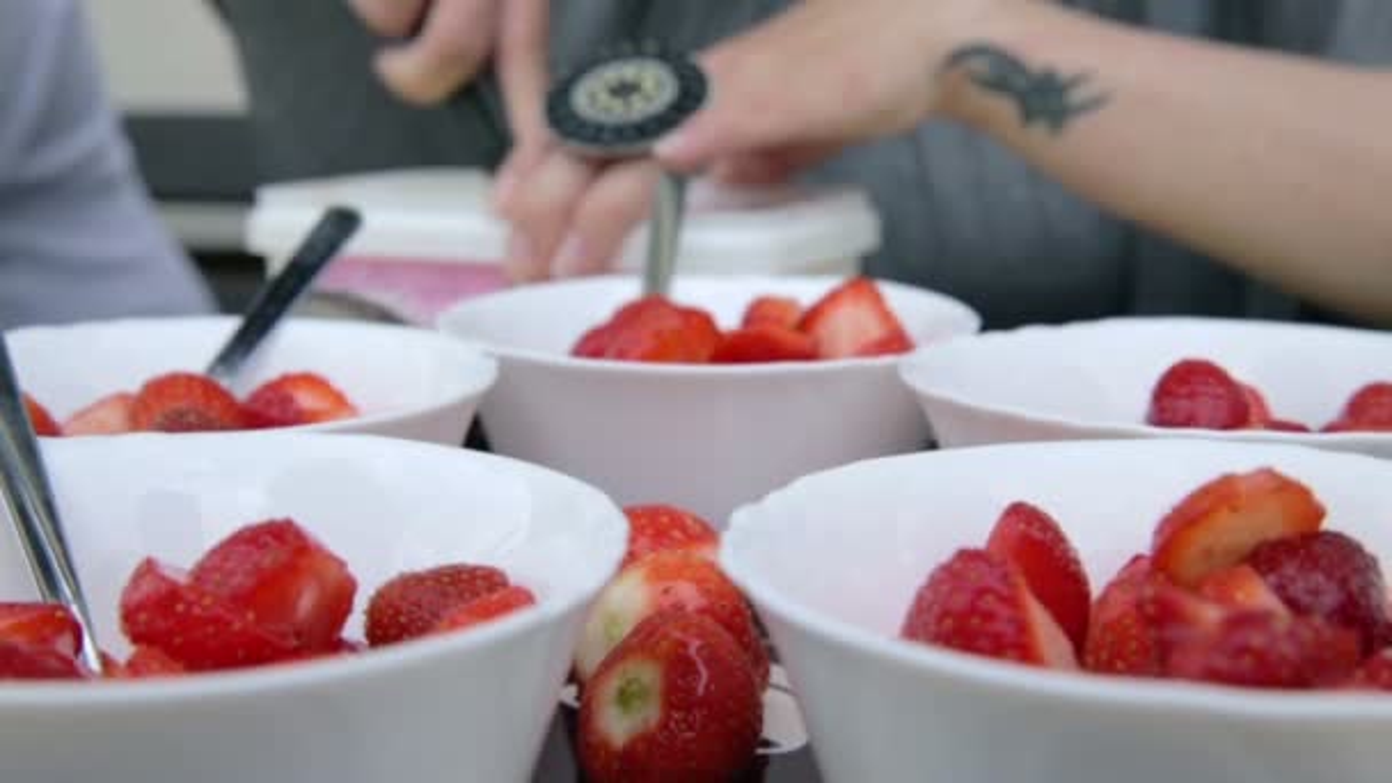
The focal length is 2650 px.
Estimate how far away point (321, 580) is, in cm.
48.5
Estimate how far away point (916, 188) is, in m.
1.053
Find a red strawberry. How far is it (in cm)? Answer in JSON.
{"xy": [667, 596], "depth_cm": 49.7}
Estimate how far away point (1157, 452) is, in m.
0.514
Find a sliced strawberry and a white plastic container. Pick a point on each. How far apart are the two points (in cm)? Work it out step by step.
Sliced strawberry: at (987, 614), depth ≈ 44.8 cm
White plastic container: at (468, 236), depth ≈ 81.3 cm
Offset across the image ≈ 14.6 cm
Depth offset = 81.3 - 44.8 = 36.5 cm
Distance = √(offset across the image² + depth offset²) = √(14.6² + 36.5²) = 39.3 cm
